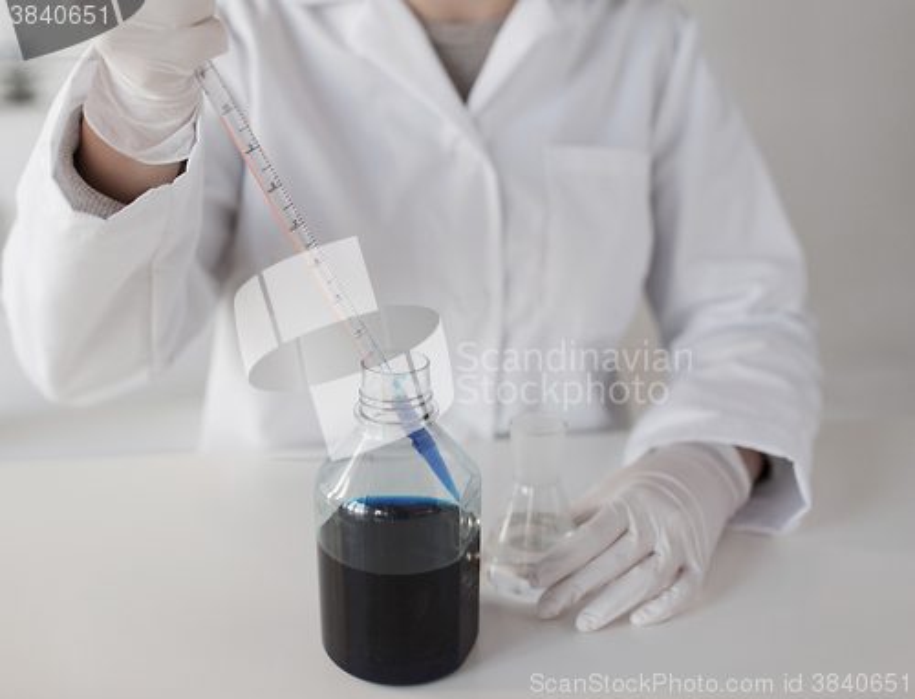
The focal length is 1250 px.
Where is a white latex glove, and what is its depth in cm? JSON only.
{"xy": [645, 537], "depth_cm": 75.0}
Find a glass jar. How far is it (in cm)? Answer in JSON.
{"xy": [399, 535], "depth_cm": 61.2}
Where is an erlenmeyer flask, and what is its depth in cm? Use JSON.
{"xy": [529, 507], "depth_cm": 73.9}
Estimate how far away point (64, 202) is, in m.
0.69
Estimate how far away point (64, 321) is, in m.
0.80
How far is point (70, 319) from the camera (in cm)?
79.7
